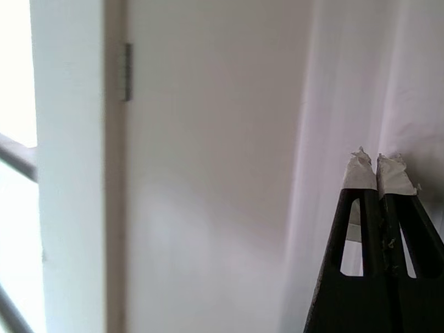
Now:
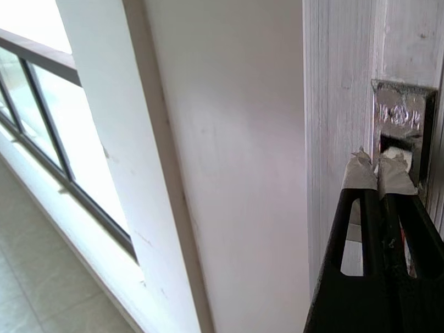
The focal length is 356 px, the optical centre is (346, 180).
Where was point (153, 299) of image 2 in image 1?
out of view
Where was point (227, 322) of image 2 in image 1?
out of view
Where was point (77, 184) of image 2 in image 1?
out of view
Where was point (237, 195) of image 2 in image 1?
[183, 323]
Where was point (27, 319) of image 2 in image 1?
out of view
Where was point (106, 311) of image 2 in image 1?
out of view
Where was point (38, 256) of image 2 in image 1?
out of view
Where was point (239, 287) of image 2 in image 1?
out of view
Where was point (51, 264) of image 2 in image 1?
out of view
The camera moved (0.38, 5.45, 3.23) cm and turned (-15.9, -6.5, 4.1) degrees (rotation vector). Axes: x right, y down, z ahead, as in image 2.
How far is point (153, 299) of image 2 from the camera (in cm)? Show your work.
Same point in image 1: out of view, so can't triangulate
Estimated depth ~ 125.1 cm
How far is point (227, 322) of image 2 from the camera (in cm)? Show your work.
Same point in image 1: out of view, so can't triangulate
Estimated depth ~ 93.7 cm
